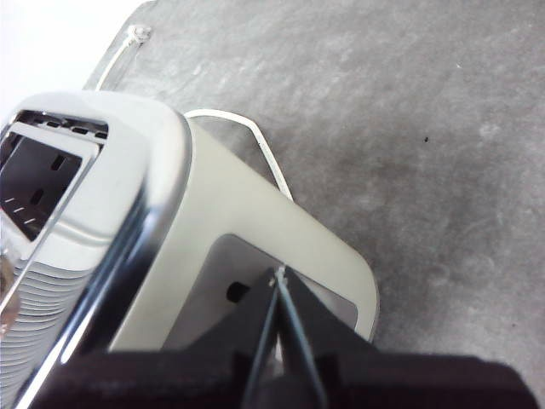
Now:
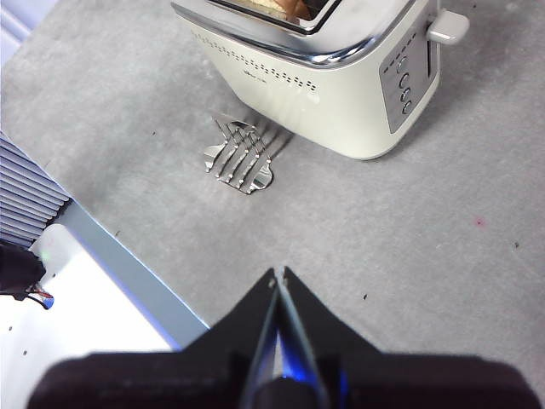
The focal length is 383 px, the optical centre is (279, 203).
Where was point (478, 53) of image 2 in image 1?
[446, 227]
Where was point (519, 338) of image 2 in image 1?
out of view
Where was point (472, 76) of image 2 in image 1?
[444, 275]
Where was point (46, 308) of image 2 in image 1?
out of view
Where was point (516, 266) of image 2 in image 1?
out of view
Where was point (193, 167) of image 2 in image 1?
out of view
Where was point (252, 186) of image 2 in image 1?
out of view
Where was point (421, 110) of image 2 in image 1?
hidden
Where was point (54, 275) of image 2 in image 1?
out of view
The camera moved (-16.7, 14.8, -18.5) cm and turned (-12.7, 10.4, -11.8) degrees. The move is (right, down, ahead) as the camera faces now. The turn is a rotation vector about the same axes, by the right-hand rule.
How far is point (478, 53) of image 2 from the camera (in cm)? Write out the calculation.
Same point in image 1: (446, 227)
Lens distortion: small
With the camera's turn undone = (446, 227) rotated by (12.7, -10.4, 11.8) degrees = (370, 168)
Disparity in y = 168 - 53 = 115 px
Pixels from centre = 168 - 203 = -35 px
Depth = (focal length × move down - pixels from centre × move ahead) / disparity = (383 × 14.8 - (-35) × (-18.5)) / 115 = (5668.4 - 647.5) / 115 = 5020.9 / 115 = 43.7 cm
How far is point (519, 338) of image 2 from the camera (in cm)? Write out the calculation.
Same point in image 1: out of view, so can't triangulate
Estimated depth ≈ 33.4 cm
